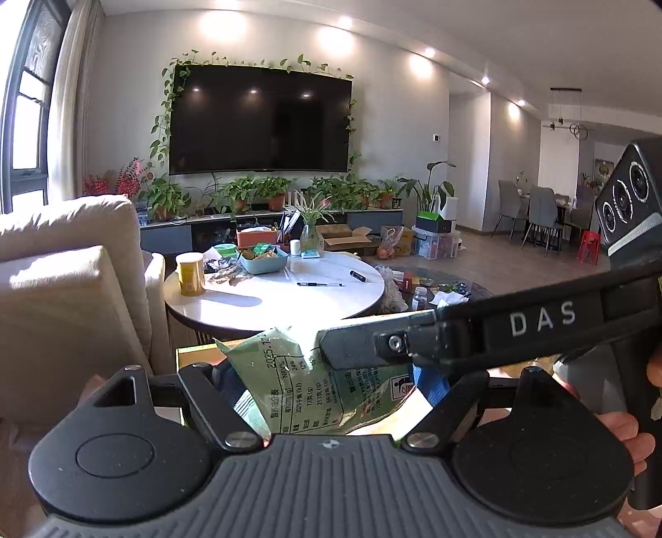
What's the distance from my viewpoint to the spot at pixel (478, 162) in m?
3.92m.
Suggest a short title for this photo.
Gripper in a plant-filled living room
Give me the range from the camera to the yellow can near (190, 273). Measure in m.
0.87m.
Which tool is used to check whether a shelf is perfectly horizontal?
A spirit level
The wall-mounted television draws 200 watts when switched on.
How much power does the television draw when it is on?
200 watts
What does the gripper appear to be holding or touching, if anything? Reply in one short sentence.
It appears to be holding a green plastic packet with printed text on it.
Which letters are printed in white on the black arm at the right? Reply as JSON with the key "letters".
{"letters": "DAS"}
